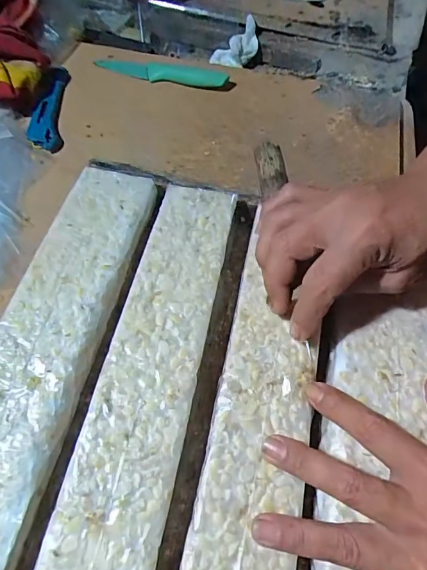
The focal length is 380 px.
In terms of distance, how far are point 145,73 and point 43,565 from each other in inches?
19.72

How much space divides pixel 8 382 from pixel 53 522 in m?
0.088

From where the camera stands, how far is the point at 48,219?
0.393 metres

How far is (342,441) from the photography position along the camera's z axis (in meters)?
0.242

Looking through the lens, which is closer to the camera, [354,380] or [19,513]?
[19,513]

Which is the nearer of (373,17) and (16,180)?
(16,180)

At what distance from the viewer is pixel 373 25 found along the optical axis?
0.513 metres

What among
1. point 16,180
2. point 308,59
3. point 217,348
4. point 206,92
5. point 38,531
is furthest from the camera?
point 308,59

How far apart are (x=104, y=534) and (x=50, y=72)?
0.486m

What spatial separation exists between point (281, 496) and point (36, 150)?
40.7 cm

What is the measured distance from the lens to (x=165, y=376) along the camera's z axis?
25.6cm

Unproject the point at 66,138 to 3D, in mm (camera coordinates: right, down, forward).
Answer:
(-166, -165, 434)

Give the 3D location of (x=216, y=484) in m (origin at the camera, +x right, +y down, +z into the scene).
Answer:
(0.002, 0.118, 0.227)

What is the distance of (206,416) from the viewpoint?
282 mm

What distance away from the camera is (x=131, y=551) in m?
0.210

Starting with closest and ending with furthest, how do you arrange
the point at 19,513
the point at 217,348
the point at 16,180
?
the point at 19,513 < the point at 217,348 < the point at 16,180

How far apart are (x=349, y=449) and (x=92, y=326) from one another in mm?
188

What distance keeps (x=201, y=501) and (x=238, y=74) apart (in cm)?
47.4

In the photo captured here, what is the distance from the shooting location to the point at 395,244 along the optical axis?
223 millimetres

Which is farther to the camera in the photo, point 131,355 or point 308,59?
point 308,59

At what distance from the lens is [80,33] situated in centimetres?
51.1

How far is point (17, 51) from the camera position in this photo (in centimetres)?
42.3

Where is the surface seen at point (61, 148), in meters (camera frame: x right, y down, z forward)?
(-0.168, -0.151, 0.427)
